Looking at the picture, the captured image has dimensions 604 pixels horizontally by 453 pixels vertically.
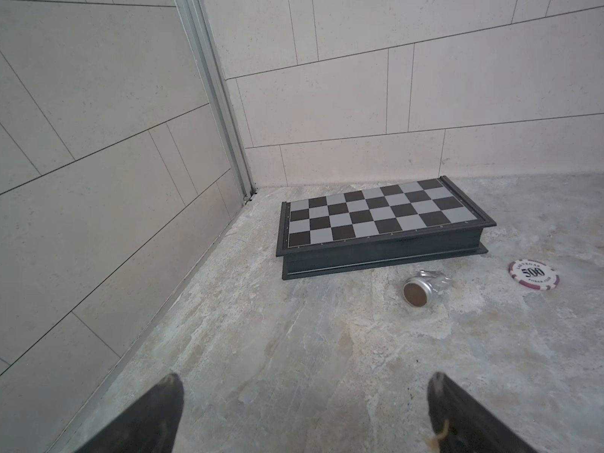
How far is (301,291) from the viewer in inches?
11.72

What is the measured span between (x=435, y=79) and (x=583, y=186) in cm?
25.7

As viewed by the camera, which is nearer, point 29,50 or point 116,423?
point 116,423

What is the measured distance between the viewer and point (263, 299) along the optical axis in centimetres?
29.9

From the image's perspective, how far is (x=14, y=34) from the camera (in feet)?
0.814

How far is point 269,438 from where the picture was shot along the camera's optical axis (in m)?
0.187

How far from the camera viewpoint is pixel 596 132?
392 mm

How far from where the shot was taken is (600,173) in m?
0.406

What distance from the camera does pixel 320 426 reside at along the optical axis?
0.613 ft

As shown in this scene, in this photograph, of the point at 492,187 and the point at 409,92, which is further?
the point at 409,92

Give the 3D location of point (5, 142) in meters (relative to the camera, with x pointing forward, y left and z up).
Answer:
(0.238, 0.271, 0.072)

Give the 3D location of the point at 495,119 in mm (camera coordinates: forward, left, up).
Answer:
(418, -313, 160)

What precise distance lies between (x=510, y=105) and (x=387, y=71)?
19.8 cm

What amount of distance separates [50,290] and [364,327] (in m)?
0.325

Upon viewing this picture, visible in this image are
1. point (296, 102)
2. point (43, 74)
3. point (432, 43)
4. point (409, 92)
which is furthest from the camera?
point (296, 102)

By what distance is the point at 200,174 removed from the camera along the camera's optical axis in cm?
46.9

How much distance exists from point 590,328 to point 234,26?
58.3cm

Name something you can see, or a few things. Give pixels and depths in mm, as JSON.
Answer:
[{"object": "folded chessboard box", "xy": [381, 224], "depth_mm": 313}, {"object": "poker chip", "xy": [533, 275], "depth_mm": 258}]
